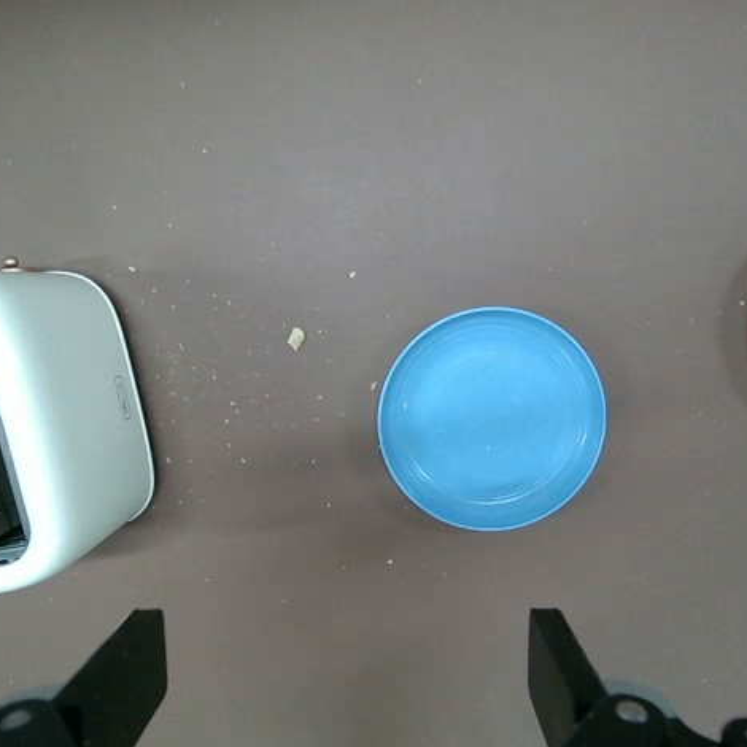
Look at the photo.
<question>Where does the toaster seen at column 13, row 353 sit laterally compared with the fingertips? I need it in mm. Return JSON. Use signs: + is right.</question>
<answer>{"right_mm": -233}</answer>
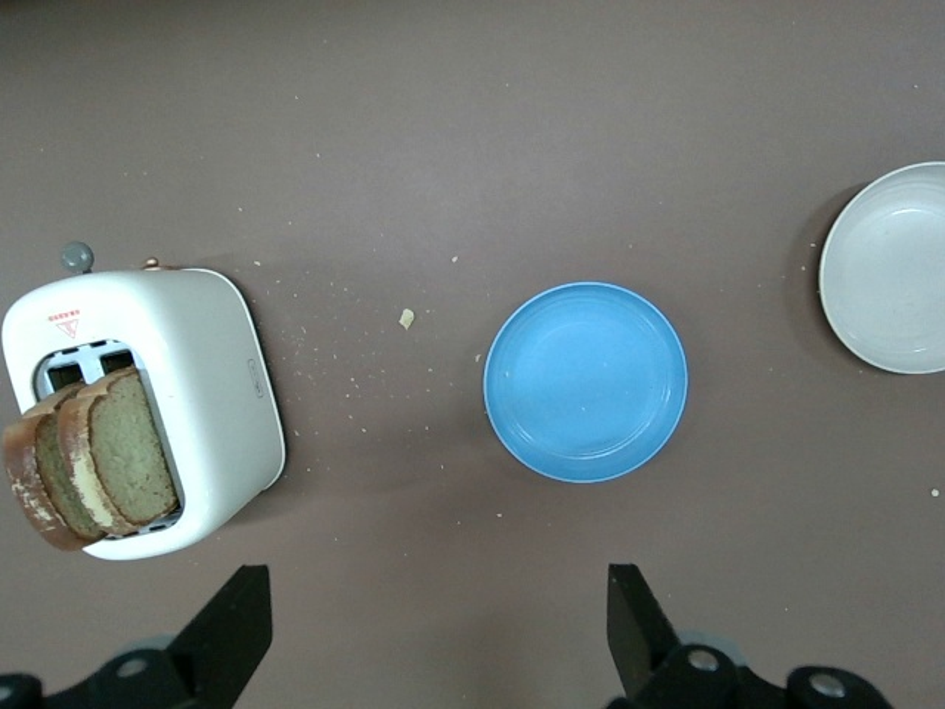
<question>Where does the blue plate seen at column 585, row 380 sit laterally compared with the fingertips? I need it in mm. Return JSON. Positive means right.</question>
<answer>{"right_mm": 118}</answer>
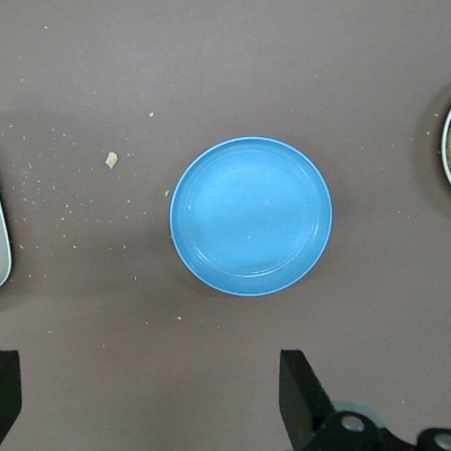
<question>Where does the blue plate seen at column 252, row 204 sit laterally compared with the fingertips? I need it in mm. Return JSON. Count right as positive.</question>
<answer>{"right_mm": 101}</answer>
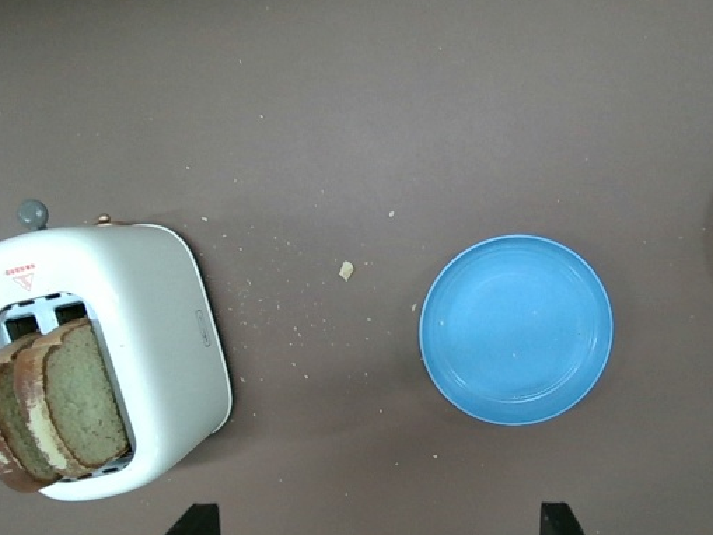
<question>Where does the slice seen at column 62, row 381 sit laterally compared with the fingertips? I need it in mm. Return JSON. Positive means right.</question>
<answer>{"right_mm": -241}</answer>
